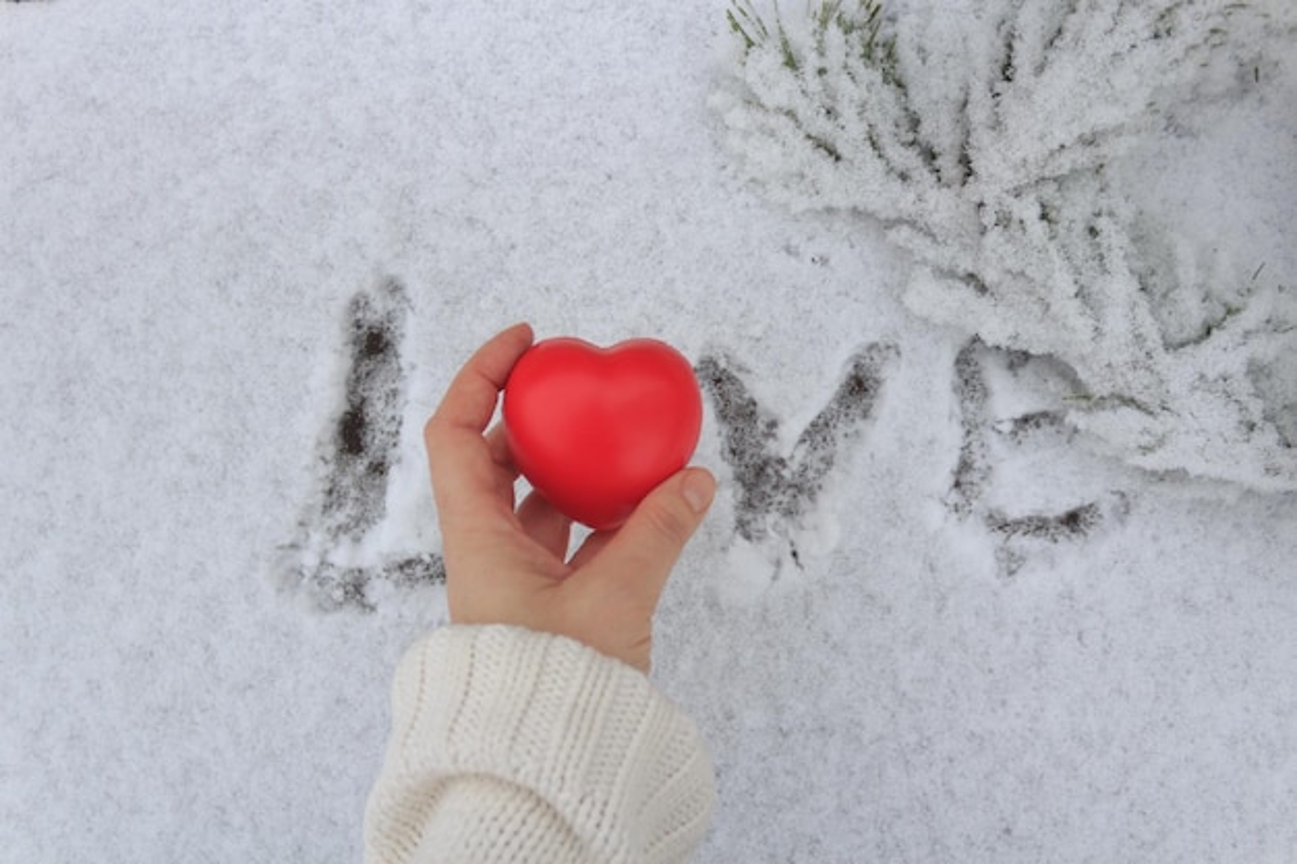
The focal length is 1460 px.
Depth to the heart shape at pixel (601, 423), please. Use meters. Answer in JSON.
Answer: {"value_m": 0.512}
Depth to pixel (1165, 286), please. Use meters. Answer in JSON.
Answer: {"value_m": 0.611}
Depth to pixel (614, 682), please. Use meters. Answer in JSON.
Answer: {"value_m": 0.490}
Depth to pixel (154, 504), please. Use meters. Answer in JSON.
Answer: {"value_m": 0.627}
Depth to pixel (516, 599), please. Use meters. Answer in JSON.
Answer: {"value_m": 0.505}
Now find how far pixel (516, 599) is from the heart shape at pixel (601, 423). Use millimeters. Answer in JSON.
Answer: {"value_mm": 68}
